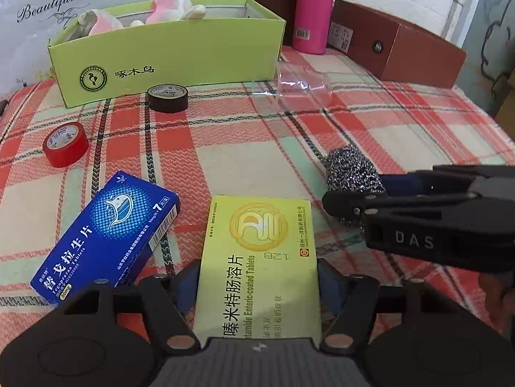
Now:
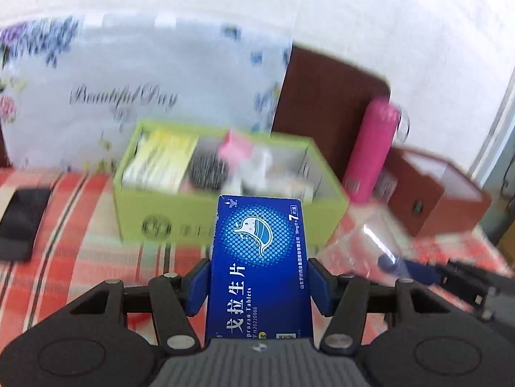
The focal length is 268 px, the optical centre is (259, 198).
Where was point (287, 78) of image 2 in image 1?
out of view
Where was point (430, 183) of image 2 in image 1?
[383, 20]
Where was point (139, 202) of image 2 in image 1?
[72, 55]
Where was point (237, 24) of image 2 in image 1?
out of view
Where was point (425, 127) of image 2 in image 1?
out of view
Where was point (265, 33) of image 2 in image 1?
out of view
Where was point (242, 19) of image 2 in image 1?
out of view
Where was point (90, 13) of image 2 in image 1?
out of view
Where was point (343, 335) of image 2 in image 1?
on the gripper
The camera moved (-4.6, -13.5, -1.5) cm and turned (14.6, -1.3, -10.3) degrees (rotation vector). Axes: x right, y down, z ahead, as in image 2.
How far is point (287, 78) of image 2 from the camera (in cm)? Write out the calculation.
In image 1: out of view, so can't triangulate
Depth by eye ≈ 38.0 cm
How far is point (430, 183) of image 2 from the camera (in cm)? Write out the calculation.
In image 1: (383, 20)
Lens distortion: too large to triangulate
Depth by eye ≈ 40.4 cm
